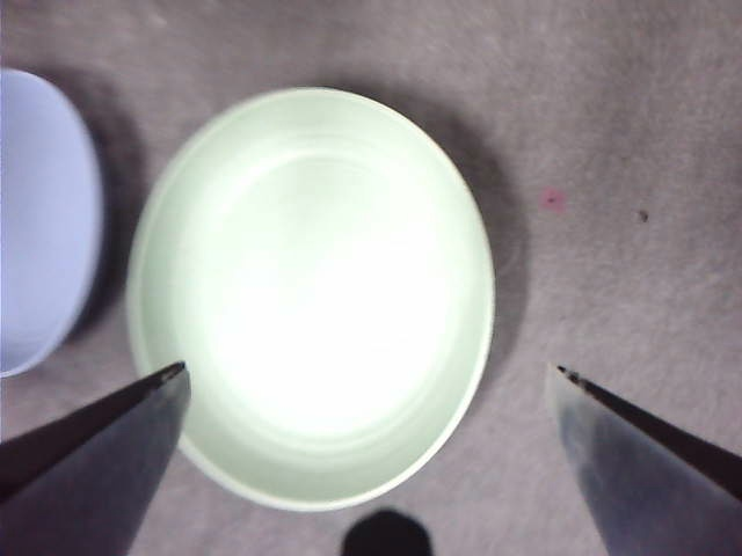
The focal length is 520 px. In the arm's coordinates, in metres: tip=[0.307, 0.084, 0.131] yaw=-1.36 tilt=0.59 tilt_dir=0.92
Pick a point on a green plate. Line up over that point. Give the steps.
Green plate: at (310, 266)
Where the gripper would land: (474, 349)
Offset right in the image ≈ -0.090 m
Offset up in the image ≈ 0.040 m
Image right, in the arm's axes = (cos(yaw), sin(yaw)) = (cos(-1.36), sin(-1.36)) = (0.209, -0.978)
Image up, in the arm's axes = (-sin(yaw), cos(yaw)) = (0.978, 0.209)
Move = offset right · image right + offset up · image up = -0.090 · (0.209, -0.978) + 0.040 · (0.978, 0.209) = (0.020, 0.096) m
Target = tip + move = (0.307, 0.084) + (0.020, 0.096) = (0.327, 0.180) m
Length of the move = √(0.020² + 0.096²) = 0.098 m
Lined up to begin with (within 0.02 m)? 0.098 ≥ 0.02, so no
